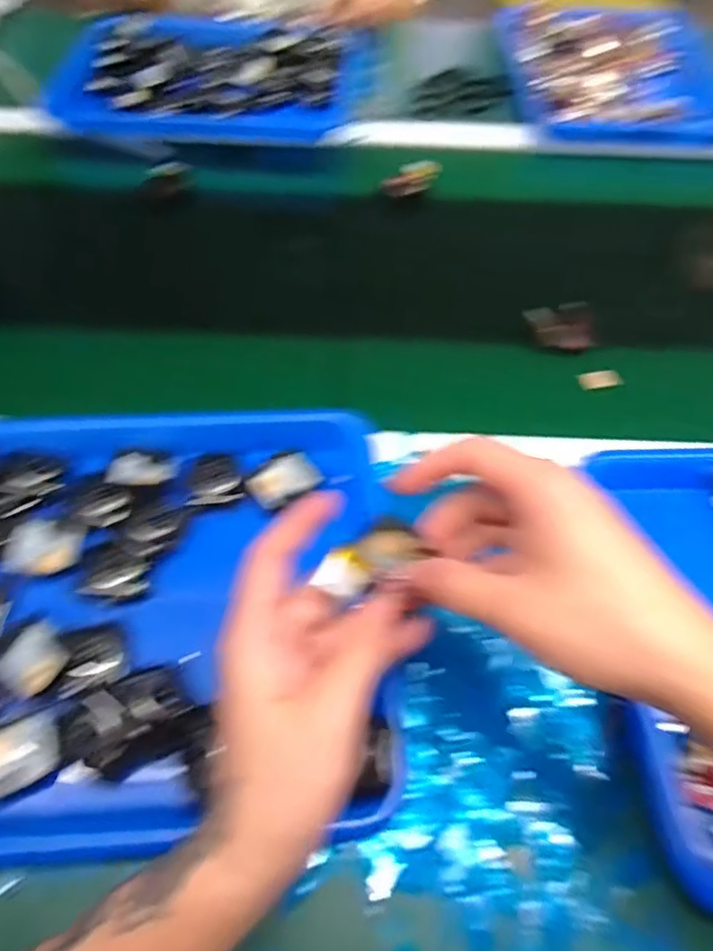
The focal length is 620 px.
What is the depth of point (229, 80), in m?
0.713
